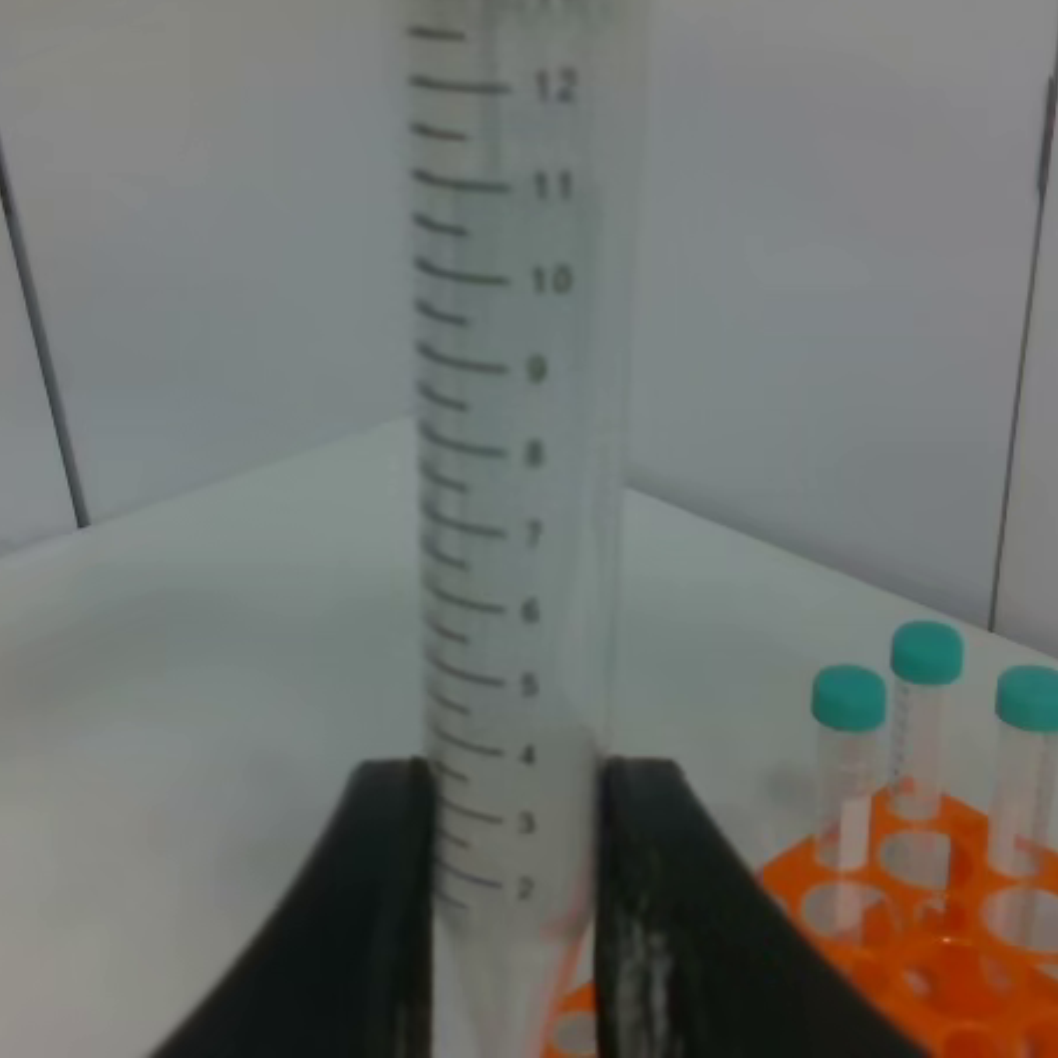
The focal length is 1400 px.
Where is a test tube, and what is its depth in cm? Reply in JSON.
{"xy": [1033, 697], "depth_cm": 40.2}
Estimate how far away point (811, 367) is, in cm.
71.6
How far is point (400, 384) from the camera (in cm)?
93.6
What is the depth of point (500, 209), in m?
0.09
